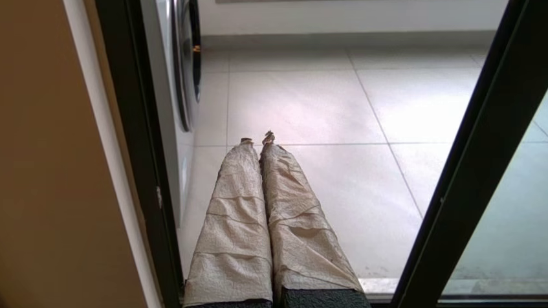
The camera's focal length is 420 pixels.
- Identify whichever of the point at x=35, y=131 and the point at x=143, y=253 lies farther from the camera. Answer in a sentence.
- Of the two, the point at x=35, y=131 and the point at x=143, y=253, the farther is the point at x=143, y=253.
- Identify whichever of the point at x=438, y=300 and the point at x=224, y=62 lies farther from the camera. Answer in a sentence.
- Of the two, the point at x=438, y=300 and the point at x=224, y=62, the farther is the point at x=224, y=62.
- Identify whichever of the point at x=442, y=26 and the point at x=269, y=81 lies farther from the camera. Answer in a sentence.
- Of the two, the point at x=442, y=26 and the point at x=269, y=81, the farther is the point at x=442, y=26.
- How far does the camera sit from the point at x=303, y=88? Answer in a sentence.
- The range from the camera to the point at x=303, y=88 is 6.2 ft.
- The point at x=35, y=131 is how far from the point at x=438, y=300? Answer in a sentence.
- In the real scene, the point at x=438, y=300 and the point at x=35, y=131 are separated by 3.0 ft, point to point.
